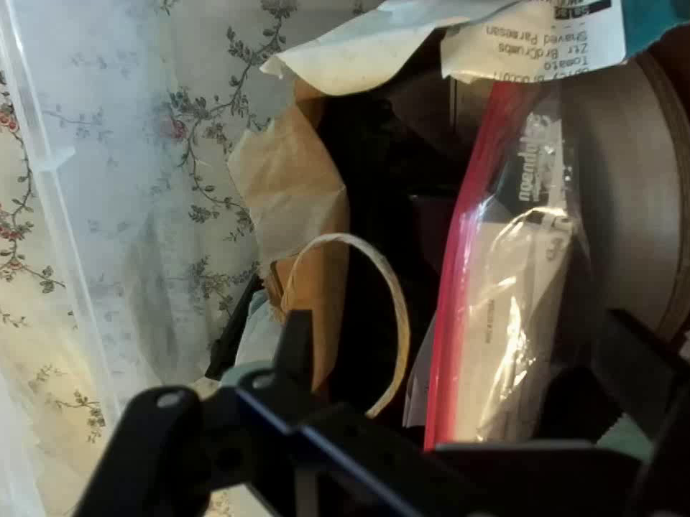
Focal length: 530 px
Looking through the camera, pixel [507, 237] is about 0.251 meters away.
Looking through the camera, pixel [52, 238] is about 0.525 meters away.
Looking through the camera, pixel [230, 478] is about 0.115 meters away.
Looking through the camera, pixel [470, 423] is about 0.246 meters away.
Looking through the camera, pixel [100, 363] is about 0.581 meters away.
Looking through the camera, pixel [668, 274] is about 0.312 meters away.
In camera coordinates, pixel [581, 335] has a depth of 0.289 meters.
